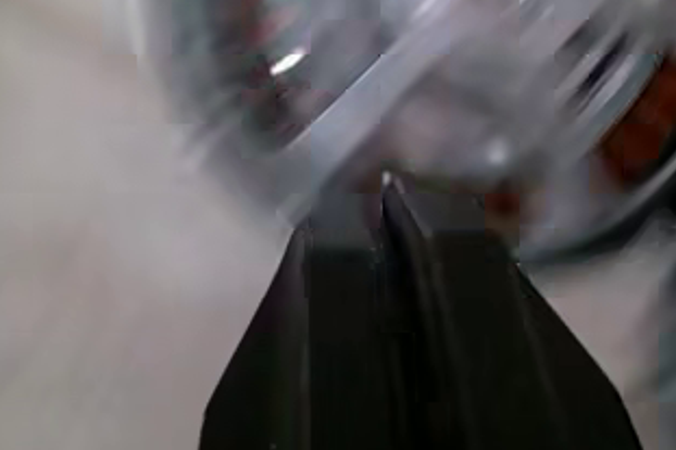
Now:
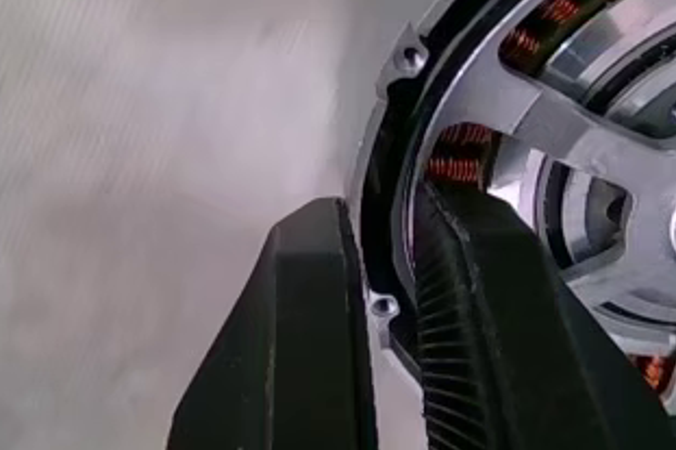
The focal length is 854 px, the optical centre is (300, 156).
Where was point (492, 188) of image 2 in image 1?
hidden
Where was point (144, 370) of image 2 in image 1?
out of view
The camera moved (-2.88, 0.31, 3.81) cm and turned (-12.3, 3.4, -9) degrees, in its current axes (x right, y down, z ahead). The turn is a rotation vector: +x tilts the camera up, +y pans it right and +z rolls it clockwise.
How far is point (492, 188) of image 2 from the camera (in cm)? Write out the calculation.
Match in image 1: hidden, so can't triangulate
Depth: about 11.9 cm
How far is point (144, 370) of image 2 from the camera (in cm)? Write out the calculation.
Match in image 1: out of view, so can't triangulate
Depth: about 14.9 cm
